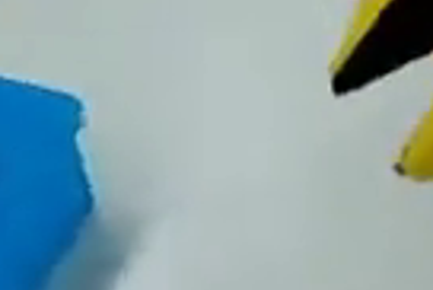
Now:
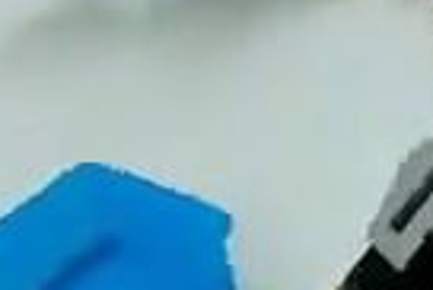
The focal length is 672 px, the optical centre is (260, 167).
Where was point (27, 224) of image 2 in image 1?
out of view
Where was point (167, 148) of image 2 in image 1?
out of view
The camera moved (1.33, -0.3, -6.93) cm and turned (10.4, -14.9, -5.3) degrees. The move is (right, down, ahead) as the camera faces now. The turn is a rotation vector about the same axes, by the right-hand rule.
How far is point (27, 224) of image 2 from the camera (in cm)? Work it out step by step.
Same point in image 1: out of view, so can't triangulate
Depth ≈ 35.6 cm
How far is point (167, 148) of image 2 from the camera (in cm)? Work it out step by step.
Same point in image 1: out of view, so can't triangulate
Depth ≈ 49.6 cm
